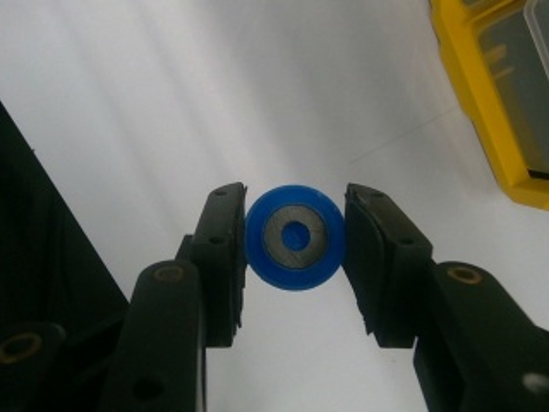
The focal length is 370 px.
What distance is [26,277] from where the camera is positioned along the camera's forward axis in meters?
0.358

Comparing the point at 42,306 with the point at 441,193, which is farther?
the point at 42,306

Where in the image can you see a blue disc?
[294,237]

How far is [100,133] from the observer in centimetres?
28.1

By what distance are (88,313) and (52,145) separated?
170 mm

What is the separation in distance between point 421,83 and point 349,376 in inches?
10.01

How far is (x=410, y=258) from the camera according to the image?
74 mm

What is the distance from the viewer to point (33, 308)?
36.4cm

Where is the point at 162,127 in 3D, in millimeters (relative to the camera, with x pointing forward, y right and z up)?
(283, -86, 60)

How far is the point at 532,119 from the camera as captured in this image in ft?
0.793

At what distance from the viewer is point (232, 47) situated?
27.6 centimetres

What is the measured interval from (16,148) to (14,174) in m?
0.027

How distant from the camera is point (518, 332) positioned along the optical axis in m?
0.056

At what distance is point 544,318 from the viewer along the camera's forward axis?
32.8 cm

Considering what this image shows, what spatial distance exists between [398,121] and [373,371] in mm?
217

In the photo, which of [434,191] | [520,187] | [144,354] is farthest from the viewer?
[434,191]

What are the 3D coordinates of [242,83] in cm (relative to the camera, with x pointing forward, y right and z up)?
(28.1, -2.4, 9.3)
